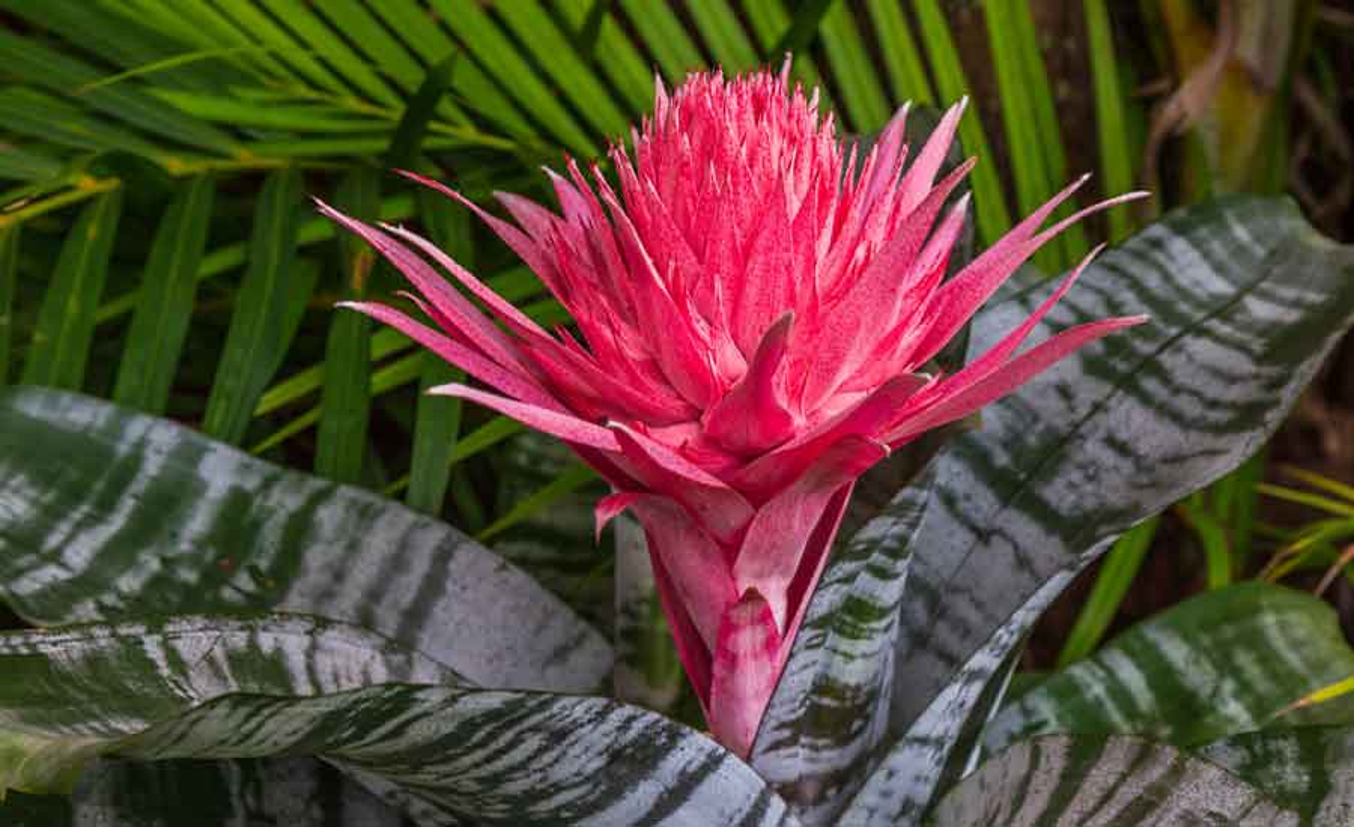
Q: Checking: how far is the spiky pink floret from my camera right now, in centimeters? A rough figure will do.
A: 41 cm
Q: Distance, the spiky pink floret at (736, 342) to pixel (984, 505), in centimeters? A rough figure will do.
A: 11 cm
Q: Could you estimate how far pixel (984, 505) is from the camera, in centimeters? A rough figure will do.
A: 50 cm
Q: From the camera, how far is pixel (658, 154), in centimeters? A rough figure will do.
A: 42 cm
Q: Check whether pixel (700, 426) lies at a greater depth than pixel (1342, 308).
A: no
Q: Can you measure pixel (658, 154) to pixel (700, 426), in centimeters? A rough figure will do.
A: 5 cm
